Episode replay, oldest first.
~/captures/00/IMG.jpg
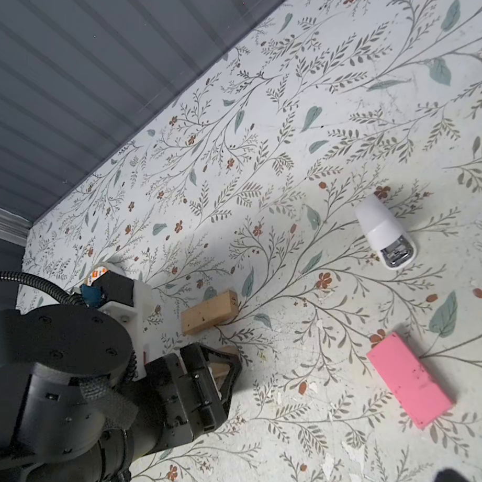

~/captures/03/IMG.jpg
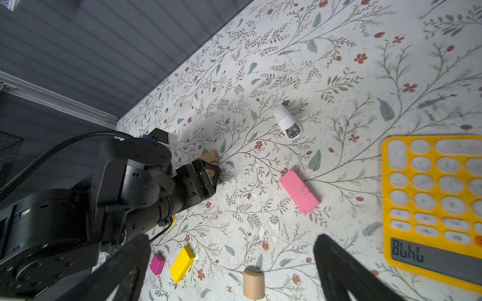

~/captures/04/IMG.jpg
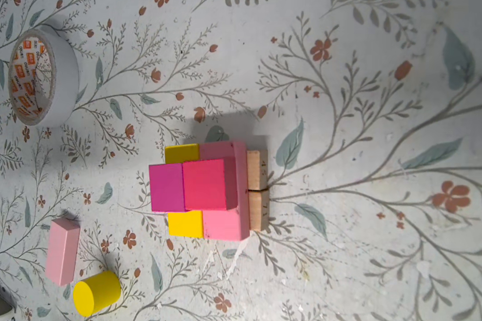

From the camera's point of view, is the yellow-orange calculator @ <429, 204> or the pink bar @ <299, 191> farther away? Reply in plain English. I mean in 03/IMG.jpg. In terms of distance to the camera, between the pink bar @ <299, 191> and the yellow-orange calculator @ <429, 204> the larger belongs to the pink bar.
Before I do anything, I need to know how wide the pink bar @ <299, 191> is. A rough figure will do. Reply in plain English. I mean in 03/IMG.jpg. A gripper closing on the pink bar @ <299, 191> needs an opening of about 29 millimetres.
